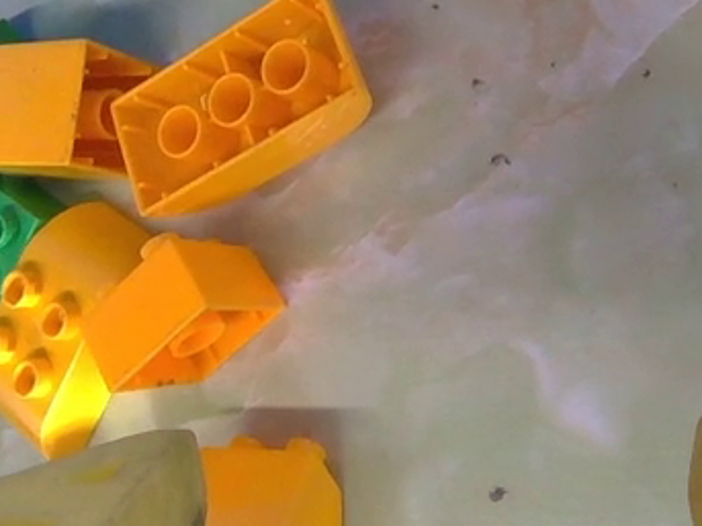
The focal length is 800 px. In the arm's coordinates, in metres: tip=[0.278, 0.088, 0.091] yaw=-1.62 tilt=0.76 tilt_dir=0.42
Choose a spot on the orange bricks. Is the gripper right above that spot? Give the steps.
Orange bricks: at (238, 123)
Spot straight below the gripper: (600, 402)
Offset right in the image ≈ -0.074 m
Offset up in the image ≈ 0.063 m
Image right, in the arm's axes = (cos(yaw), sin(yaw)) = (cos(-1.62), sin(-1.62)) = (-0.049, -0.999)
Image up, in the arm's axes = (-sin(yaw), cos(yaw)) = (0.999, -0.049)
Move = offset right × image right + offset up × image up = -0.074 × (-0.049, -0.999) + 0.063 × (0.999, -0.049) = (0.067, 0.071) m
Goal = tip + move = (0.278, 0.088) + (0.067, 0.071) = (0.345, 0.159) m
Distance to move = √(0.067² + 0.071²) = 0.098 m
Lined up (within 0.02 m)? 0.098 ≥ 0.02, so no
